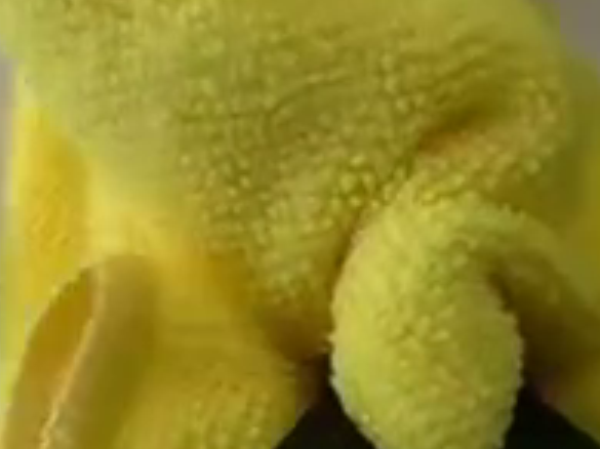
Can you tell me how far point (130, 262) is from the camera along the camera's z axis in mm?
102

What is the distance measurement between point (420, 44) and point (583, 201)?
2.3 cm

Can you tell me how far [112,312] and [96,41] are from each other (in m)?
0.027

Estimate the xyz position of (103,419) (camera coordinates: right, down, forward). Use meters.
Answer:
(-0.019, 0.019, 0.098)

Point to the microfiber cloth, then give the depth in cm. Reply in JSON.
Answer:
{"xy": [321, 130], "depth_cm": 9.5}

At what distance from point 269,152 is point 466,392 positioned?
3.0cm

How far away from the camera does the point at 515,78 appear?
95 mm

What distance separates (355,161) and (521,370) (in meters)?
0.025

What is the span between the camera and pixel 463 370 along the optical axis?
0.271ft

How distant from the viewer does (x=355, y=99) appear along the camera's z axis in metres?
0.094

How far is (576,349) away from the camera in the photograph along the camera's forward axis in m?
0.095

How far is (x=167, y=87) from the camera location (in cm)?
9.8

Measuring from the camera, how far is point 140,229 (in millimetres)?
103

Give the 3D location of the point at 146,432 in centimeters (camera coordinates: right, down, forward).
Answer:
(-1.5, 2.0, 9.7)

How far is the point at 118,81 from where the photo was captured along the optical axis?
0.328ft
